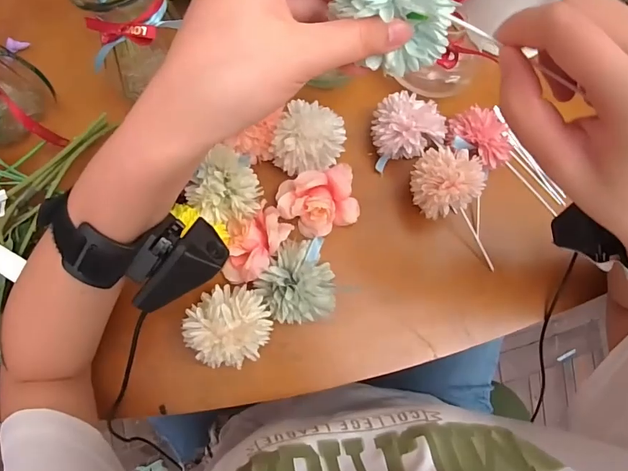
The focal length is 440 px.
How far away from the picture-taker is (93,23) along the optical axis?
0.879 feet

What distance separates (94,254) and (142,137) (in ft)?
0.23

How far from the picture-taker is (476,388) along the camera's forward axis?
1.974 ft

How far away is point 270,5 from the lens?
0.16 m

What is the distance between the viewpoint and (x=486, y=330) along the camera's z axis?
36.6 cm

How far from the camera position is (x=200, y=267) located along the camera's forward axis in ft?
0.76

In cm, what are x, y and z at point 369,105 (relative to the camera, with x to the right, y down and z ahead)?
(5.1, -11.7, 38.5)

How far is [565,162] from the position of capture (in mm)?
153

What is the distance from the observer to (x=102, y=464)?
0.749 ft

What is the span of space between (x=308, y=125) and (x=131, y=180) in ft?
0.59

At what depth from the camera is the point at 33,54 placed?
0.39m

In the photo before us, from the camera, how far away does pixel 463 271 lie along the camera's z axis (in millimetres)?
376

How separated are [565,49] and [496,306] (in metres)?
0.29

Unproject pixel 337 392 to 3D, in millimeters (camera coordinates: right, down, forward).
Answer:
(27, 178, 478)

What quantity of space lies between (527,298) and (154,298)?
0.32 metres

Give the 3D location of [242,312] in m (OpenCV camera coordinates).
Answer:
(-0.051, 0.055, 0.313)
